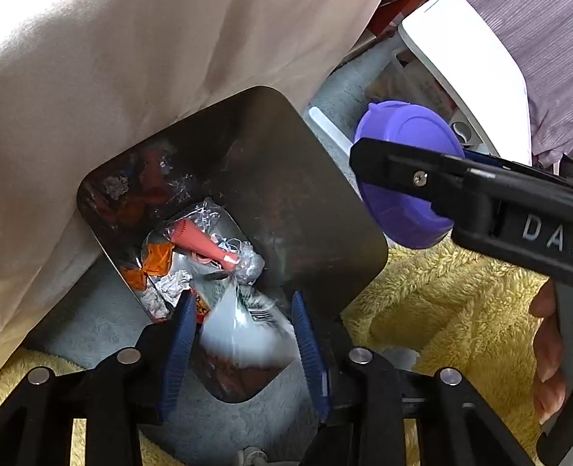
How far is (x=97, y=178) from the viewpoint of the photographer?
0.178 m

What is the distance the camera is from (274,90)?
0.828ft

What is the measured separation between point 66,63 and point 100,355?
1.301ft

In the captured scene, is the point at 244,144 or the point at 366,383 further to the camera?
the point at 244,144

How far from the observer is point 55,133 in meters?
0.093

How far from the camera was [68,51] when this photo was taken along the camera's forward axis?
6.2 cm

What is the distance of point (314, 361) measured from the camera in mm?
85

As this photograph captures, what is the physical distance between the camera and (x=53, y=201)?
0.451ft

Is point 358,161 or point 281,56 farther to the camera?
point 281,56

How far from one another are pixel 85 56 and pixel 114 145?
0.103 meters

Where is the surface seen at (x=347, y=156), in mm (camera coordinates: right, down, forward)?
(119, -146, 573)

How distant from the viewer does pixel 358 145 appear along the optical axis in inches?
4.92

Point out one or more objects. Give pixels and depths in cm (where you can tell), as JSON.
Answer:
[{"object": "yellow fleece blanket", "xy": [446, 308]}, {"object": "white snack wrapper", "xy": [246, 333]}, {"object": "dark metal trash bin", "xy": [296, 138], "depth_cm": 26.6}]

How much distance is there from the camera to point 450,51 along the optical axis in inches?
15.09

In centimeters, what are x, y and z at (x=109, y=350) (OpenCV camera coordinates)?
(-23.4, 16.3, 34.7)

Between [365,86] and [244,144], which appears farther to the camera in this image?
[365,86]

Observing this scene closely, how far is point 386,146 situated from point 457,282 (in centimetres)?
18.6

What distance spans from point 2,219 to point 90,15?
9.4 centimetres
